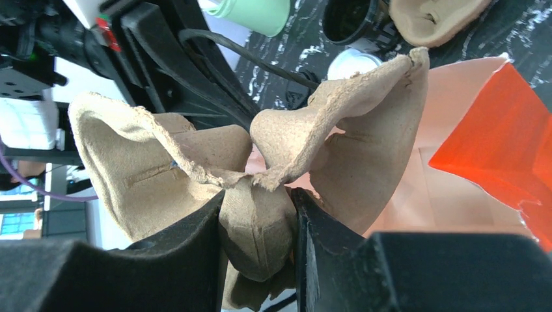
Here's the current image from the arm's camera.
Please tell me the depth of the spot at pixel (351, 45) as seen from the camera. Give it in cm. Roughly 41.1 centimeters
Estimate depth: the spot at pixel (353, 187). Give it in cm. Roughly 15.5 centimeters
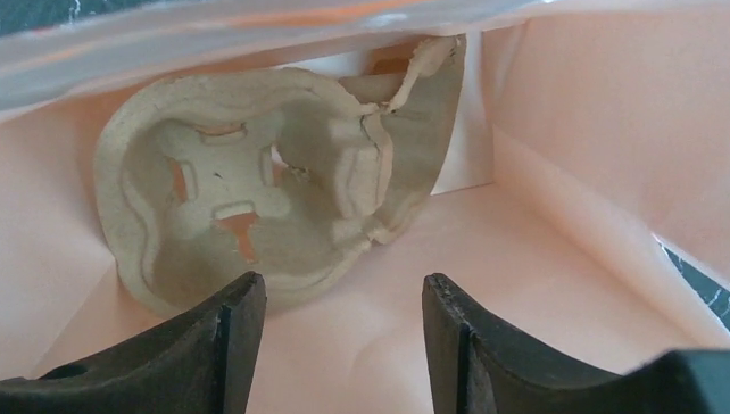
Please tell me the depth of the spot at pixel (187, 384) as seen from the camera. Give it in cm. Roughly 8.1 centimeters
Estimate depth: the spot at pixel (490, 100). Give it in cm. Roughly 31.0 centimeters
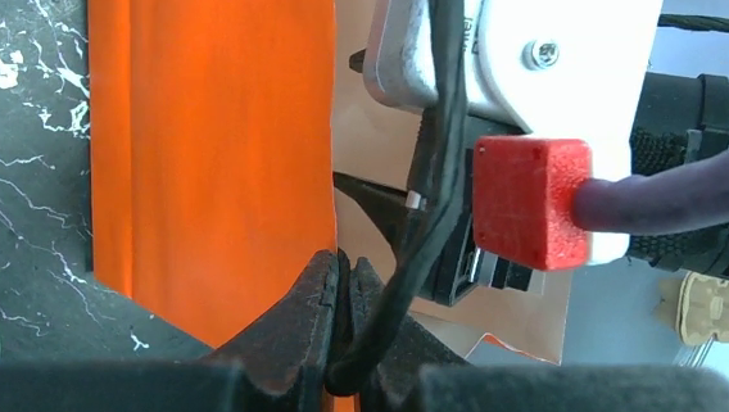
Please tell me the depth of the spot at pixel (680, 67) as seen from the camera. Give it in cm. Roughly 71.3 centimeters
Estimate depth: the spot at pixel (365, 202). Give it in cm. Roughly 21.4 centimeters
